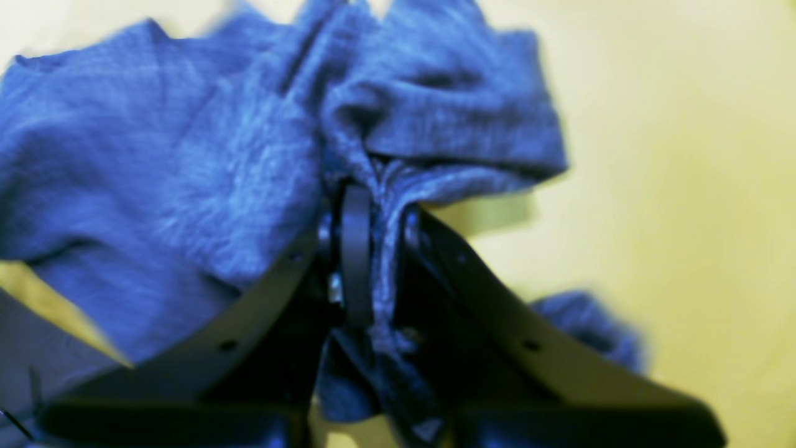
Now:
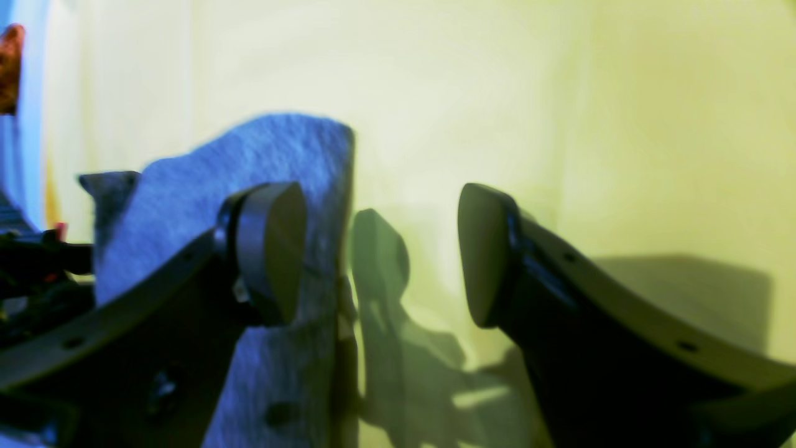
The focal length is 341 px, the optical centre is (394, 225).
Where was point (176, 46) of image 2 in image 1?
out of view
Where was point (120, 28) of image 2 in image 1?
out of view
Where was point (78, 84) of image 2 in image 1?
out of view
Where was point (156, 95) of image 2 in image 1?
out of view
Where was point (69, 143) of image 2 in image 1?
out of view
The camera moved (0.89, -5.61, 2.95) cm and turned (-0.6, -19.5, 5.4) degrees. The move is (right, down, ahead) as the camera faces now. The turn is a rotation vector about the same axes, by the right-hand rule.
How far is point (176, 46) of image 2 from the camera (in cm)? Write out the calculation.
In image 1: out of view, so can't triangulate
Depth by eye ~ 23.8 cm
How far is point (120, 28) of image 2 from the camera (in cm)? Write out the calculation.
In image 1: out of view, so can't triangulate
Depth by eye ~ 29.2 cm
